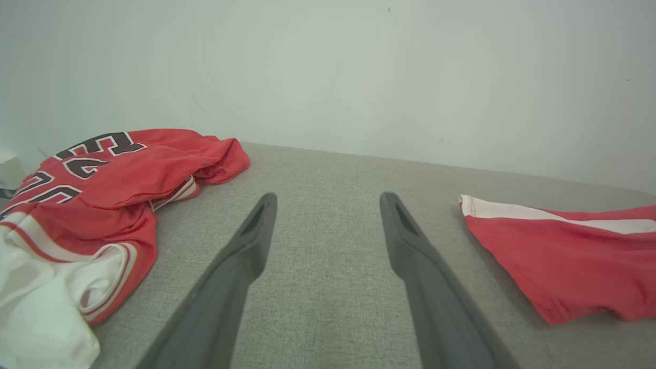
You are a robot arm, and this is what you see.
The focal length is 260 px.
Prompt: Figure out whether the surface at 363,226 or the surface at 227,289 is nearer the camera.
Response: surface at 227,289

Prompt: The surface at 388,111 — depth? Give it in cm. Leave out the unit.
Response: 58.5

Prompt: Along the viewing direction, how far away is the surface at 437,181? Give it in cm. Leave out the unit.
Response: 37.9

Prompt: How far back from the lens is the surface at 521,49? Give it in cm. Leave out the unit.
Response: 52.3

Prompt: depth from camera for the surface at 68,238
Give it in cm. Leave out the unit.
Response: 19.2

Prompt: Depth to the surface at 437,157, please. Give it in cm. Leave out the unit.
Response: 63.3

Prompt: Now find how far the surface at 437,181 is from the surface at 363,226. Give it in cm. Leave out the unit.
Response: 17.6

